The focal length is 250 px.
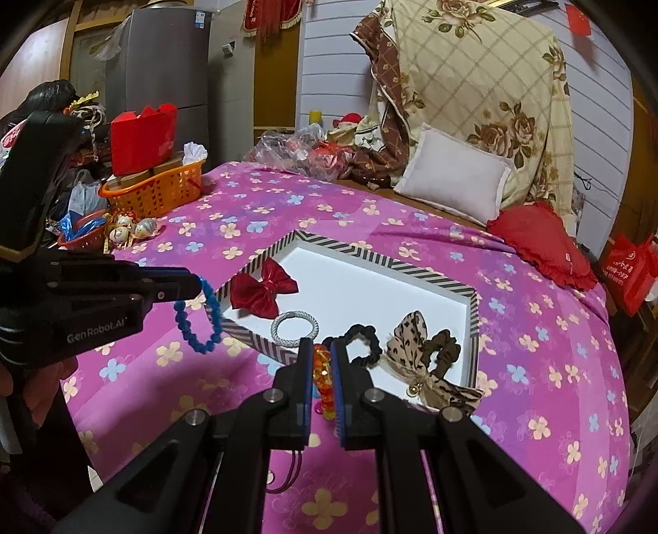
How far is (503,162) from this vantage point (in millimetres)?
731

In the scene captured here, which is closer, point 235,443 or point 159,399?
point 235,443

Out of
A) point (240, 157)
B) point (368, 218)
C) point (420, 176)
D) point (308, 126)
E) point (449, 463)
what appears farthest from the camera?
point (240, 157)

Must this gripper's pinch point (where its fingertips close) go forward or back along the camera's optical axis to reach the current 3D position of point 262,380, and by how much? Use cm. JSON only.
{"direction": "forward", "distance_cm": 12.5}

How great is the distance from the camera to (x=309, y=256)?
442 millimetres

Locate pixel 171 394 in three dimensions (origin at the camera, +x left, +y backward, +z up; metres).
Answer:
(0.162, -0.223, -0.127)

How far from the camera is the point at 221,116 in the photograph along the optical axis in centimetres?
144.8

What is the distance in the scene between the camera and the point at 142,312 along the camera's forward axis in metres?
0.099

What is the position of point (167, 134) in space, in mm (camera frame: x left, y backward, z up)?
(409, -510, 401)

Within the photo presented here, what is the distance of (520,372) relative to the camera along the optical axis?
25.4 centimetres

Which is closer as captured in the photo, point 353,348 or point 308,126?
point 353,348

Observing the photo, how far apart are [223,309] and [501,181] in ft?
3.398

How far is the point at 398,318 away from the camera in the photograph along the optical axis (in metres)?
0.335

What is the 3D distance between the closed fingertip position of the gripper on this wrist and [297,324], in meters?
0.193

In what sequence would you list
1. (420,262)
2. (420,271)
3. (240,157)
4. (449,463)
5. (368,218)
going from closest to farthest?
(449,463)
(420,271)
(420,262)
(368,218)
(240,157)

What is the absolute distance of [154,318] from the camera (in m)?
0.306

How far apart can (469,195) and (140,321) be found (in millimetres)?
950

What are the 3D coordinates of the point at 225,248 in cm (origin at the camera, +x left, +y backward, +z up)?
(17.6, -45.6, 6.1)

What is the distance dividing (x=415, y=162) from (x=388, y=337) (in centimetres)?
82.9

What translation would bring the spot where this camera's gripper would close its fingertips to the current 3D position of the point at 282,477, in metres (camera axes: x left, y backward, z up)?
(0.033, -0.044, -0.139)

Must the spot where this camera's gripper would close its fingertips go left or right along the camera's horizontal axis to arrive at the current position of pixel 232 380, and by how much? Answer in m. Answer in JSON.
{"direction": "left", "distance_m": 0.095}

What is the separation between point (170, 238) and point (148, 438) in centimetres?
42.9

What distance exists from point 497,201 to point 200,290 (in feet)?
3.210

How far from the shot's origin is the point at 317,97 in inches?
42.39

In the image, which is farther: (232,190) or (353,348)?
(232,190)

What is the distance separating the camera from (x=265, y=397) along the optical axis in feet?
0.243

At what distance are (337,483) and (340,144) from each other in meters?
1.142
